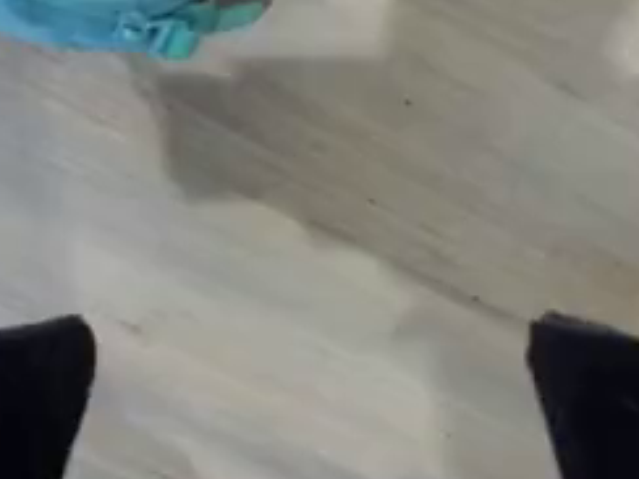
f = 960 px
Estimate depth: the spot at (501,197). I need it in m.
0.362 m.
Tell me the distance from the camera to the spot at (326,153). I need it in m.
0.357 m.
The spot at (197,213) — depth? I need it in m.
0.368 m.
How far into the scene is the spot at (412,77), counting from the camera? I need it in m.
0.344 m.
